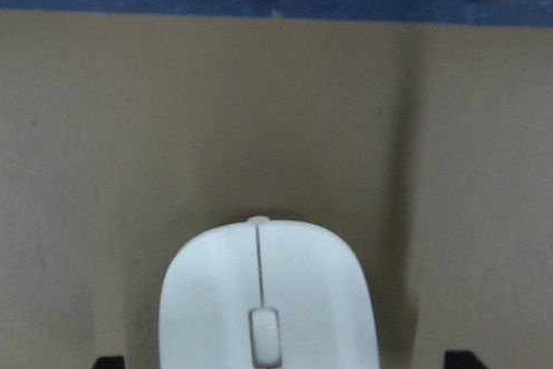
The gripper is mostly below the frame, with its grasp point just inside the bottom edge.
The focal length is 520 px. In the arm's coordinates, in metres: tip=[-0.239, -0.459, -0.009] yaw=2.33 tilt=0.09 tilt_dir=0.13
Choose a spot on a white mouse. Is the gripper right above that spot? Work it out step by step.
White mouse: pixel (266, 329)
Spot straight below the gripper: (281, 364)
Offset right in the picture ≈ -0.004 m
Offset up in the picture ≈ 0.023 m
Picture right, in the arm's axes = (cos(yaw), sin(yaw)) = (cos(2.33), sin(2.33)) = (-0.688, 0.725)
Picture up, in the arm's axes = (-sin(yaw), cos(yaw)) = (-0.725, -0.688)
Move = offset right · picture right + offset up · picture up = -0.004 · (-0.688, 0.725) + 0.023 · (-0.725, -0.688) = (-0.014, -0.019) m
Goal = tip + move = (-0.239, -0.459) + (-0.014, -0.019) = (-0.253, -0.478) m
Distance to move = √((-0.014)² + (-0.019)²) = 0.024 m
Lined up (within 0.02 m)? 0.024 ≥ 0.02, so no
